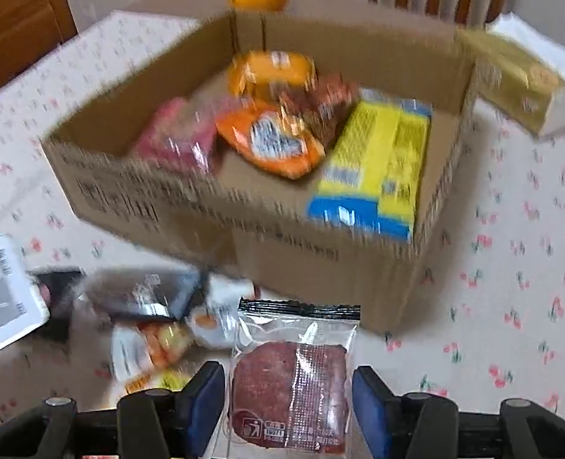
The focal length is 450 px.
### Which one is less deep in the scene, the open brown cardboard box at <244, 218> or point <379, 23>? Reply in plain English.
It looks like the open brown cardboard box at <244, 218> is nearer.

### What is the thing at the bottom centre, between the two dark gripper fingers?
A clear packet with something reddish-brown inside

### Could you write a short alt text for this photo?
A robot gripper at a clear snack packet in front of an open cardboard box of wrapped items on a patterned tabletop.

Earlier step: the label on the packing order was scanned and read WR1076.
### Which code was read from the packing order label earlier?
The packing order label read WR1076.

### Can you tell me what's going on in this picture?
A dark gripper is positioned around a clear packet on a white patterned surface, with other packages nearby and an open cardboard box holding several colourful packets behind it.

### Tell me: point <107, 14> or point <23, 0>, which is nearer the camera? Reply in plain English.
Looks like point <23, 0>.

